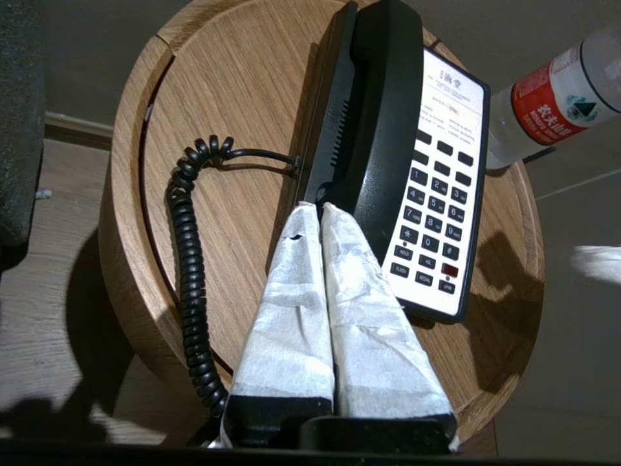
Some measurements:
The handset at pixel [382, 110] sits 26.3 cm from the camera.
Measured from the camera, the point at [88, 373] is 74.2 cm away.
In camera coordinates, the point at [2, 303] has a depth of 69.8 cm.
